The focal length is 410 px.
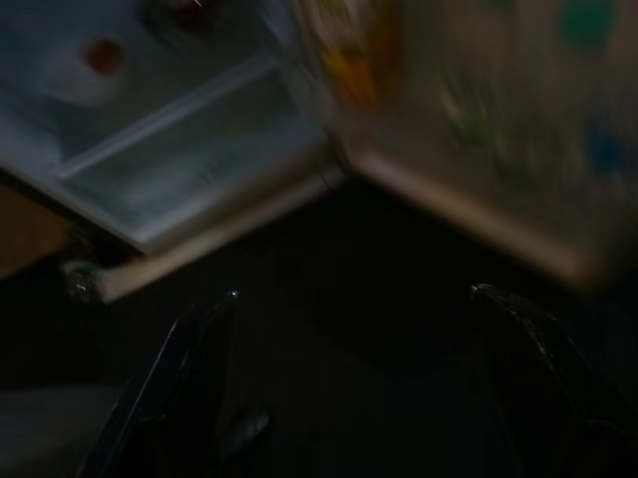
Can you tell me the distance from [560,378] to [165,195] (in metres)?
0.85

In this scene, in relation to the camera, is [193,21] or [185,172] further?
[185,172]

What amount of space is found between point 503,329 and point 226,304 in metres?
0.06

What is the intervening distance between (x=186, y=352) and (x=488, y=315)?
6.9 cm

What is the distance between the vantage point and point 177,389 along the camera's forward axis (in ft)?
0.23

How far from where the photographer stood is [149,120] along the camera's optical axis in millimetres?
678

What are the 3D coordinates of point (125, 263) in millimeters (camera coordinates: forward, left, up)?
(915, 441, -66)

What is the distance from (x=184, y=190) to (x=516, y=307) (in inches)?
32.58

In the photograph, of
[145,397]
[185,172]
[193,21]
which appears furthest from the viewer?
[185,172]

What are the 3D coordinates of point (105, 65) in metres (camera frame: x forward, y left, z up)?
(0.609, 0.324, 0.256)

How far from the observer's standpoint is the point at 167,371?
0.238 feet

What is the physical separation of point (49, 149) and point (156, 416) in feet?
2.33

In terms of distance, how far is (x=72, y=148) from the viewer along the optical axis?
0.66m

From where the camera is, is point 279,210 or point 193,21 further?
point 279,210

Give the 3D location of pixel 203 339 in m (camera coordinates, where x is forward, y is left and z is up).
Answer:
(0.082, 0.023, -0.021)

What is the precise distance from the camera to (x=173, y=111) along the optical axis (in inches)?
26.71

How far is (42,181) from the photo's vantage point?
24.50 inches

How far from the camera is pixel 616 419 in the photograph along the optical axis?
63mm

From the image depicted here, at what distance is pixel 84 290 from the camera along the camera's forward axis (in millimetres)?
904

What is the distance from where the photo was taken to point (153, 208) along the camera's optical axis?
2.774 feet

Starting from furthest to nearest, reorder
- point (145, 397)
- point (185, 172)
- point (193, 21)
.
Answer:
point (185, 172)
point (193, 21)
point (145, 397)

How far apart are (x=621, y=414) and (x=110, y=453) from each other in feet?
0.26

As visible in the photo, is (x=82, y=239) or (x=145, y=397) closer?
(x=145, y=397)
